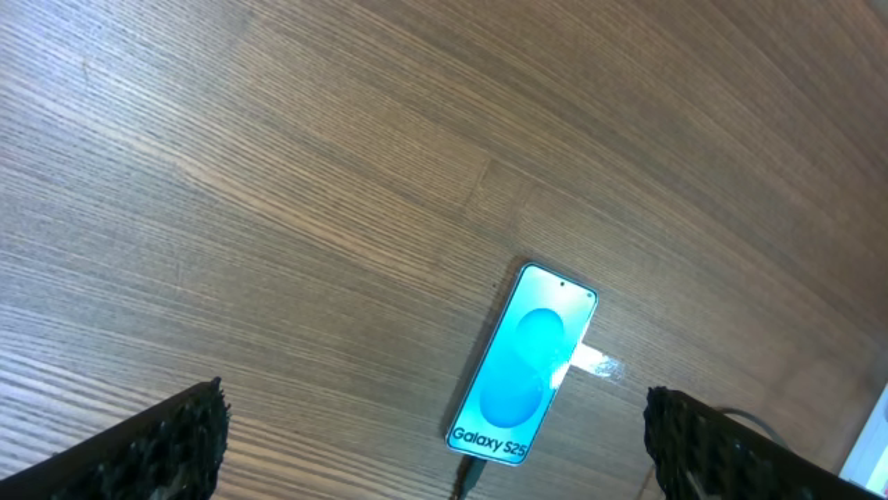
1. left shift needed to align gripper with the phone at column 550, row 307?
No.
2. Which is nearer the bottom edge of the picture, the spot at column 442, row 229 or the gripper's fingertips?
The gripper's fingertips.
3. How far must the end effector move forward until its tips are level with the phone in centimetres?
20.7 centimeters.
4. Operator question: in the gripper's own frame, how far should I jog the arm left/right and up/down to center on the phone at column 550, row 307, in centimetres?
7.7 centimeters to the right, 11.0 centimeters down.
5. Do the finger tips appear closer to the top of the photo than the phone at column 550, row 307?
No.
